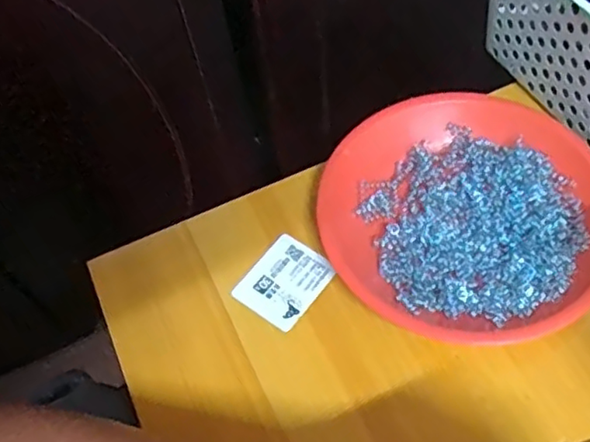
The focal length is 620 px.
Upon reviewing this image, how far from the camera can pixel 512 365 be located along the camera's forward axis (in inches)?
14.99

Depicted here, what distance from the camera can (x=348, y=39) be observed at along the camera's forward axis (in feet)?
2.120

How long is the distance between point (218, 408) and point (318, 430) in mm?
63

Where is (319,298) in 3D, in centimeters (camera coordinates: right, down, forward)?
(1.6, 5.1, 41.2)

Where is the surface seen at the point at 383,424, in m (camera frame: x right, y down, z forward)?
(0.052, 0.121, 0.365)

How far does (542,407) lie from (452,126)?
0.693 ft

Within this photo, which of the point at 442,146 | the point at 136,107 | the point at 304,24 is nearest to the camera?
the point at 442,146

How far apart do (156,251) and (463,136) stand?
0.239m

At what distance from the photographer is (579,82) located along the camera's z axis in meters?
0.427

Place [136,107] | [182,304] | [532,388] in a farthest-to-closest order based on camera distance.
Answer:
1. [136,107]
2. [182,304]
3. [532,388]

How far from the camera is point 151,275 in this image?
0.429 meters

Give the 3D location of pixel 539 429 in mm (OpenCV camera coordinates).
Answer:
(143, 122, 356)

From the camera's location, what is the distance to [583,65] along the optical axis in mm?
416

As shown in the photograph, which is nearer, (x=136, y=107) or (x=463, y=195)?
(x=463, y=195)

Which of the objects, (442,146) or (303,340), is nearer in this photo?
(303,340)

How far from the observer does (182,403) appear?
1.254 feet

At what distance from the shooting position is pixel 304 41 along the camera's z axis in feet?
2.074

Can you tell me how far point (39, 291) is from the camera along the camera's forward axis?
801mm

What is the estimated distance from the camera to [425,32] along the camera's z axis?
673 mm

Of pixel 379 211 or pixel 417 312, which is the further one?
pixel 379 211

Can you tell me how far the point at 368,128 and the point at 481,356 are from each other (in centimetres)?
18.0

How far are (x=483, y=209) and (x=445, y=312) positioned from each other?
8.4 cm

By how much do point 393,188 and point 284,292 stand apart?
0.367 ft
